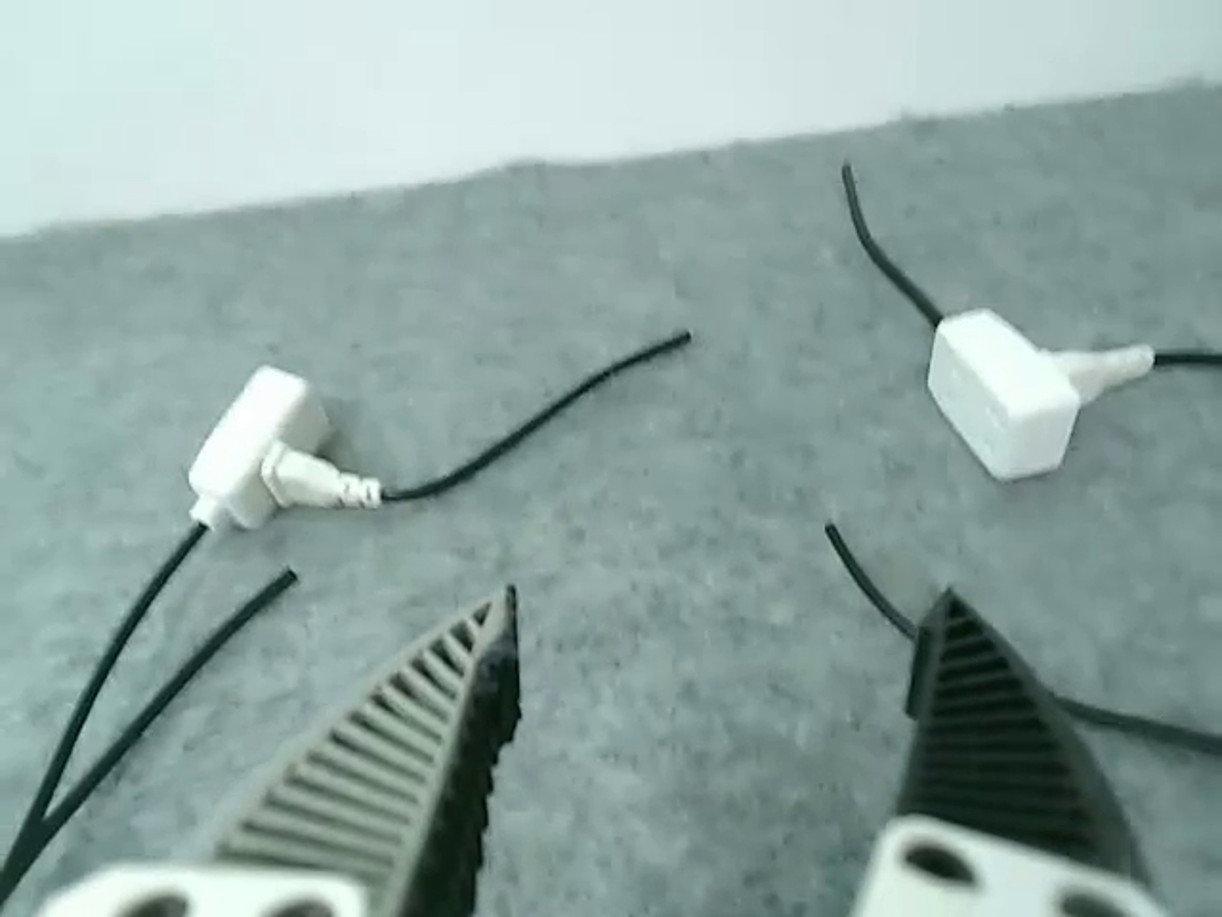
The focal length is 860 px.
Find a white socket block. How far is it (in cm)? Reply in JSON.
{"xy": [1003, 392], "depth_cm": 24.4}
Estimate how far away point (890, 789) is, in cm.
20.4
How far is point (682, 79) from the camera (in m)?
0.390
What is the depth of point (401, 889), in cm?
7.4
